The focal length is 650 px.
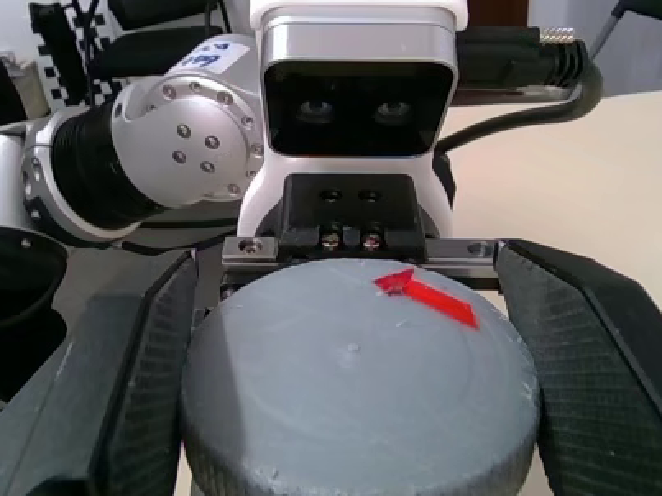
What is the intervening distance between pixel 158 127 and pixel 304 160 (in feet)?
0.346

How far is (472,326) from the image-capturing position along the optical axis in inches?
3.43

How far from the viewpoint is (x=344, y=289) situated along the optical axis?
92mm

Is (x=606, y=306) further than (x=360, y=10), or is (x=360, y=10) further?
(x=360, y=10)

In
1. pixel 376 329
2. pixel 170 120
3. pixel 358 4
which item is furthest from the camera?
pixel 170 120

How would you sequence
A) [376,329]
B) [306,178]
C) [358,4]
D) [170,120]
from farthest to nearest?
[170,120], [306,178], [358,4], [376,329]

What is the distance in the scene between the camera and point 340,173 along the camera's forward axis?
16.7 cm

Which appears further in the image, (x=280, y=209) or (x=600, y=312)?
(x=280, y=209)

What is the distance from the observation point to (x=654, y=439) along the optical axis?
2.51 inches

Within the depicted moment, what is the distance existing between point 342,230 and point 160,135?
125mm

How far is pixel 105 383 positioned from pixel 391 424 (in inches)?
1.27

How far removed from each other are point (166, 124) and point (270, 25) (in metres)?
0.130

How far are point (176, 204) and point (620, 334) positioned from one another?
22.6cm

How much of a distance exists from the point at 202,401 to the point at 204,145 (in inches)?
7.05

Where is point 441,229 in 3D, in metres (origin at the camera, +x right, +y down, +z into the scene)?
(0.030, -0.006, 0.182)

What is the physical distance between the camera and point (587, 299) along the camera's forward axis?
7.8 cm

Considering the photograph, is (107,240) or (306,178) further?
(107,240)

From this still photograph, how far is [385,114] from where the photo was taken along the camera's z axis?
0.146 meters

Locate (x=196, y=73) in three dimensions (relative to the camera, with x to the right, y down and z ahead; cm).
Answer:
(-5.2, -6.7, 24.1)

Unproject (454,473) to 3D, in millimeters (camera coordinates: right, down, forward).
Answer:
(13, 24, 71)

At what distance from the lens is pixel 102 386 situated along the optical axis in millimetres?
63

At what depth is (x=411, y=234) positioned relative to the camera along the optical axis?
0.151m

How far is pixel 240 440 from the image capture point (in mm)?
75
